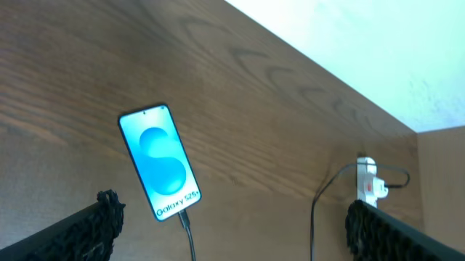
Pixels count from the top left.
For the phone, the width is 73 millimetres.
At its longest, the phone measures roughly 156 millimetres.
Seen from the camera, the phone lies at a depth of 337 millimetres.
